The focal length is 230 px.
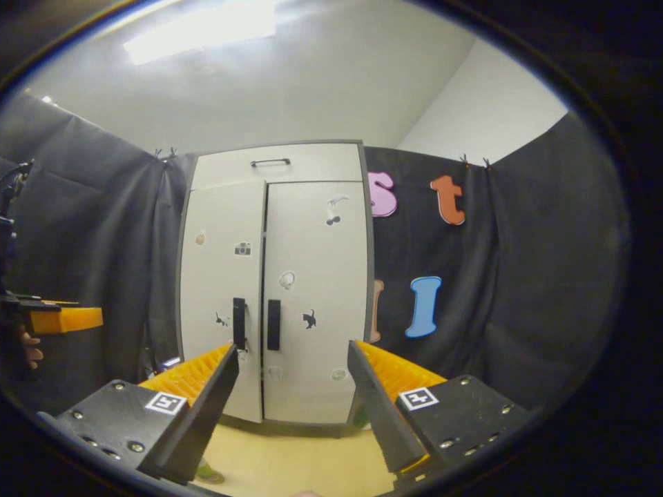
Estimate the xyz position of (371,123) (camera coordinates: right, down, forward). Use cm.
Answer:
(52.3, -156.4, 209.5)

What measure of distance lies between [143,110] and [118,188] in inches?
62.07

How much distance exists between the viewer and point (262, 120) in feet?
5.997

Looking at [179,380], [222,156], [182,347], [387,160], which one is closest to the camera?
[179,380]

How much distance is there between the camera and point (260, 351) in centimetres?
44.6

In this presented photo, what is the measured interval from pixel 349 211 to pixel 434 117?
202.4 cm

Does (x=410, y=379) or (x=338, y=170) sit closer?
(x=410, y=379)

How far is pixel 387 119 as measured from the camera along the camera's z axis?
2.007 m

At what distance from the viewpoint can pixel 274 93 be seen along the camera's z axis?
1.516m

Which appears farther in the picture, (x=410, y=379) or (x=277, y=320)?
(x=277, y=320)

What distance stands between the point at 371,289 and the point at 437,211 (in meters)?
0.684

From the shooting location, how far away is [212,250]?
48.9 centimetres

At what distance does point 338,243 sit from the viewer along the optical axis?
1.705ft

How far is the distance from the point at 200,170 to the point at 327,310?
0.594 meters

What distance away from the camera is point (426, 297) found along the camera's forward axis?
2.955 feet

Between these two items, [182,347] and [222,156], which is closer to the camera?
[182,347]

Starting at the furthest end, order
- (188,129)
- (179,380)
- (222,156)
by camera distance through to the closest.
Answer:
1. (188,129)
2. (222,156)
3. (179,380)

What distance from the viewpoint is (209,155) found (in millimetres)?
576

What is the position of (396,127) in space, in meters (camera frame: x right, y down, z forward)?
(0.831, -1.572, 2.146)

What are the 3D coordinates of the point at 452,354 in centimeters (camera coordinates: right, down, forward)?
(62.9, 56.9, 85.8)

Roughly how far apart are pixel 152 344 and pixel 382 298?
1.060 metres

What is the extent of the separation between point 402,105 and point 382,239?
1.914 m

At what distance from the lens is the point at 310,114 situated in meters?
1.881
